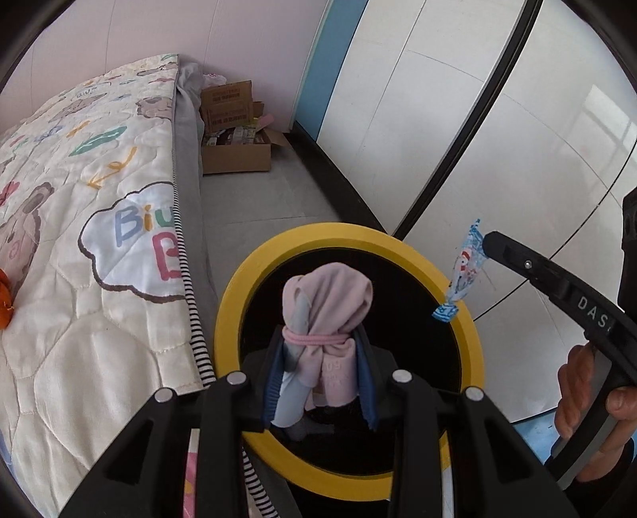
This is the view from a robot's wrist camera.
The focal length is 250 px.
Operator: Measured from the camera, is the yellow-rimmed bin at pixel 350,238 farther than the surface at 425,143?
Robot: No
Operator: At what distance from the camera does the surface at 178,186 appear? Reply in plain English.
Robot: The distance between the lens and the surface at 178,186 is 22.9 centimetres.
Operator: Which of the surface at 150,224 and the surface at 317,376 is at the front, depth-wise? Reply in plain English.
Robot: Weighing the surface at 150,224 against the surface at 317,376 for camera distance, the nearer is the surface at 317,376.
